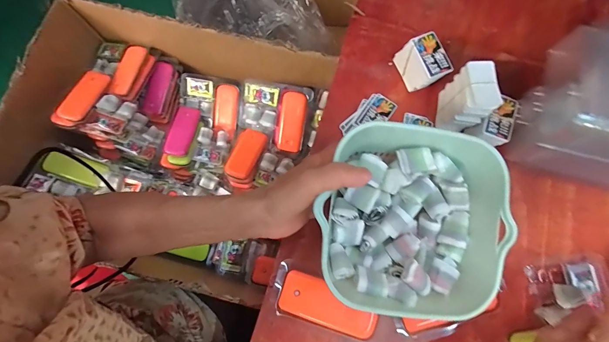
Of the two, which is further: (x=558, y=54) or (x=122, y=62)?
(x=122, y=62)

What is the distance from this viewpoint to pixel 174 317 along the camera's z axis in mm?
419

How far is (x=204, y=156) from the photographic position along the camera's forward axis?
1.874ft

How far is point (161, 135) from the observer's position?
0.61 meters

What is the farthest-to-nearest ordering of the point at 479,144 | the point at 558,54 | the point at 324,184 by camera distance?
the point at 558,54
the point at 479,144
the point at 324,184

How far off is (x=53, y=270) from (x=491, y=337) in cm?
41.8

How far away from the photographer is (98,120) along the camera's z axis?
510 mm

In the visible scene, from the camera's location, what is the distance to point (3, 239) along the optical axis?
0.20 metres

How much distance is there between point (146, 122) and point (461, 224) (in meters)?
0.56

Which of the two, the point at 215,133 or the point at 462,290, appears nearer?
the point at 462,290

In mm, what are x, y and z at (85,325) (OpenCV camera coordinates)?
(-155, 109, 216)

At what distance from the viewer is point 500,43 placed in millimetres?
422

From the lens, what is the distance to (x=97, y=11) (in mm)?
515

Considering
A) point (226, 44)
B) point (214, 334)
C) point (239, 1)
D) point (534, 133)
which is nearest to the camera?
point (534, 133)

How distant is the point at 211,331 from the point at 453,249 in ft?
1.20

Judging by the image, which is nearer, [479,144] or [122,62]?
[479,144]

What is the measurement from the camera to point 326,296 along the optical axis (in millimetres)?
333

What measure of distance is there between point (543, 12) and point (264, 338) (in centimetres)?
56.6

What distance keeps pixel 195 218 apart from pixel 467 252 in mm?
263

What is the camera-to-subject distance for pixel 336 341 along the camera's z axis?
33.4 centimetres

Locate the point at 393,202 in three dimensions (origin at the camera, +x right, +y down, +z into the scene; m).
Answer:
(0.091, 0.033, 0.315)

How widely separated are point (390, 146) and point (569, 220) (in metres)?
0.25

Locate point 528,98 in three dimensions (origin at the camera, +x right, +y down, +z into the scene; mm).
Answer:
(248, -81, 338)
